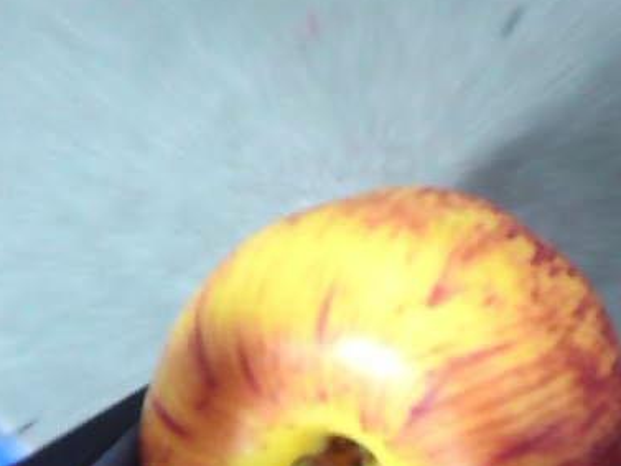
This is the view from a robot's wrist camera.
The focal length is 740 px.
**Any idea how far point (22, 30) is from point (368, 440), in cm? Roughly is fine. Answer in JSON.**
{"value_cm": 17}

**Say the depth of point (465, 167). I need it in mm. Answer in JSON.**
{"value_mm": 185}

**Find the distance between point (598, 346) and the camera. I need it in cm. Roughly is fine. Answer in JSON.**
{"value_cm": 9}

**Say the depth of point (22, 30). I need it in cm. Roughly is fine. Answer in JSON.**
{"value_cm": 21}

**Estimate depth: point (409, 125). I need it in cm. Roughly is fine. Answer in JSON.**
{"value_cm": 19}

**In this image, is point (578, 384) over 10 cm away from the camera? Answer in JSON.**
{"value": false}

